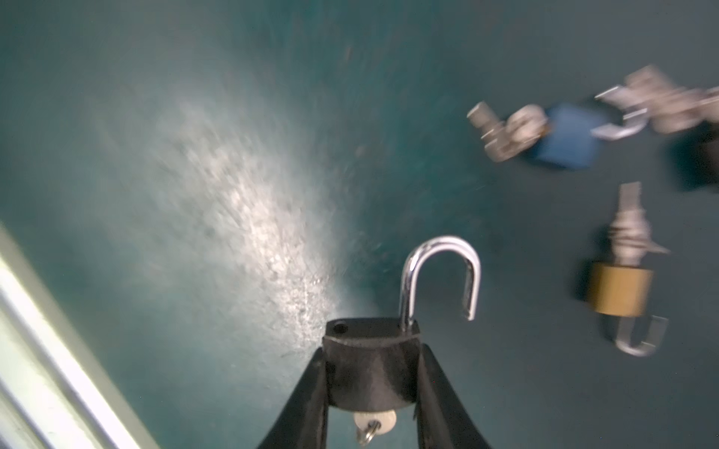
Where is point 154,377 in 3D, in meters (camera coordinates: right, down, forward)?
(-0.120, 0.083, 0.139)

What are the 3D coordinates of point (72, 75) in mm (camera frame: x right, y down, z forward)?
(-144, -63, 122)

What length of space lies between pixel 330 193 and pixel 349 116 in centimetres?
3.8

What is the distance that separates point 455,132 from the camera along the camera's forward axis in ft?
0.44

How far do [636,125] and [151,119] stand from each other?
253 millimetres

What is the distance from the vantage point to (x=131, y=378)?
13.8 cm

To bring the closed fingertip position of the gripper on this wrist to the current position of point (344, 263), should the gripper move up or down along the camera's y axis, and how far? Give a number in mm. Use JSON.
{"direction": "up", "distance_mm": 26}

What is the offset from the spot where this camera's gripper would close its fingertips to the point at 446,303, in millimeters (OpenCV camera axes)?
(43, -4, 48)

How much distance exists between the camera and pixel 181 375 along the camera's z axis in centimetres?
14.0

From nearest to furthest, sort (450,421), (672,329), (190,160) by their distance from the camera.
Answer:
1. (450,421)
2. (190,160)
3. (672,329)

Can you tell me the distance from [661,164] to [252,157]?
8.74 inches

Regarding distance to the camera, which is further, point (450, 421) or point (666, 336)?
point (666, 336)

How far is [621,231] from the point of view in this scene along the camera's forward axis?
14.2 centimetres

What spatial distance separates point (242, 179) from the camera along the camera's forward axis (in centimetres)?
13.0

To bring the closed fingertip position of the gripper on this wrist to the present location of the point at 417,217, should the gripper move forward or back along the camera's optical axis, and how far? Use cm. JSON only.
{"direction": "forward", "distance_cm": 4.2}

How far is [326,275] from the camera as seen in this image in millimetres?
138

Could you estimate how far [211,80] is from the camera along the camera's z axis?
0.409 ft

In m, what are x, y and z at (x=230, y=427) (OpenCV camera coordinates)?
(-0.082, 0.113, 0.144)

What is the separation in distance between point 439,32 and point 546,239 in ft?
0.39

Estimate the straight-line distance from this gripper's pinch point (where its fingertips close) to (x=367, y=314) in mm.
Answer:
47

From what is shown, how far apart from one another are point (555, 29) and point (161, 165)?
0.693 feet

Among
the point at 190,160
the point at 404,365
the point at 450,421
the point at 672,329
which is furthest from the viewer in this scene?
the point at 672,329

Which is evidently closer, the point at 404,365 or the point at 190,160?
the point at 404,365

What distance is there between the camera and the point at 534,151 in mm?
131

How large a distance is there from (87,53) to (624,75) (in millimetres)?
270

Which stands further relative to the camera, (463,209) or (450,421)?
(463,209)

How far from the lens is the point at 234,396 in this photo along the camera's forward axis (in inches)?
5.60
